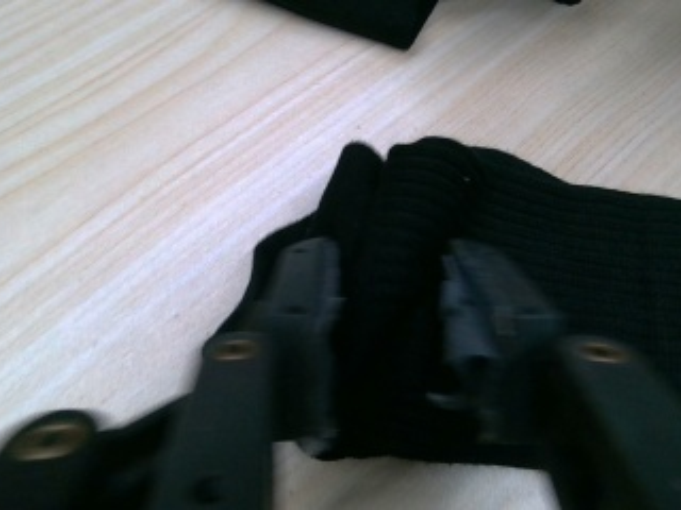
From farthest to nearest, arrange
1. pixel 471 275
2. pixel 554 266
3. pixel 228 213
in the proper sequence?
pixel 228 213, pixel 554 266, pixel 471 275

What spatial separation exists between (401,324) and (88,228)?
0.315 ft

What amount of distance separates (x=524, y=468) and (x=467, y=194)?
2.41 inches

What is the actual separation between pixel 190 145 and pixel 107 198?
0.029 meters

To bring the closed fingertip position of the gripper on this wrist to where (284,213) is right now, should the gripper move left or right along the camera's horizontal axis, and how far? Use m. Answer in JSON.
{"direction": "left", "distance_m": 0.028}

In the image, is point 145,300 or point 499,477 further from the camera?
point 145,300

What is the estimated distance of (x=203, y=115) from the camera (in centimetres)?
14.9

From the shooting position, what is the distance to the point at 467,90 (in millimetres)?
153

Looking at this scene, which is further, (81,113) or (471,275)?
(81,113)

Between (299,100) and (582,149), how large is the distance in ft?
0.302

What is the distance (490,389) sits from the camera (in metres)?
0.074

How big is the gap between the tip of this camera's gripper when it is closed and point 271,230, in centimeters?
4.1

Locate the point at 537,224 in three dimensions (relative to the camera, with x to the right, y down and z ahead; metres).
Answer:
(0.050, -0.008, 0.116)

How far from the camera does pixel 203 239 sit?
0.436 ft

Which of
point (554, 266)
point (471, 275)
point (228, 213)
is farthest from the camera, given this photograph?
point (228, 213)

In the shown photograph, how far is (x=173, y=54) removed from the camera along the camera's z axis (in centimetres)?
15.9

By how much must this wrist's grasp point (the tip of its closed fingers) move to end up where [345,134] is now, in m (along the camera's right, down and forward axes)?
(-0.010, -0.046, 0.033)

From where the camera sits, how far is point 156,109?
15.0 centimetres

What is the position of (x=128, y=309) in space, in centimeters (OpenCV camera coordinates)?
(-5.7, 1.5, 12.5)

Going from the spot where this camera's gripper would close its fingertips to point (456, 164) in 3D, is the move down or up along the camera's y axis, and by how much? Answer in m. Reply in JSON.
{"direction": "up", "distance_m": 0.029}

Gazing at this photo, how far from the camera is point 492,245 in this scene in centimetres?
11.2

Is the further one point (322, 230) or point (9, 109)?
point (9, 109)

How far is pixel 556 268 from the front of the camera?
4.31 inches

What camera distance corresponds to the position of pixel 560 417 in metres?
0.065

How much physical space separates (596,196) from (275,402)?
102mm

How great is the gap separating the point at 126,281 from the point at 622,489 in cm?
12.1

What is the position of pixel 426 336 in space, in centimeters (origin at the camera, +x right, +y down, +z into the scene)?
(1.8, 1.7, 9.6)
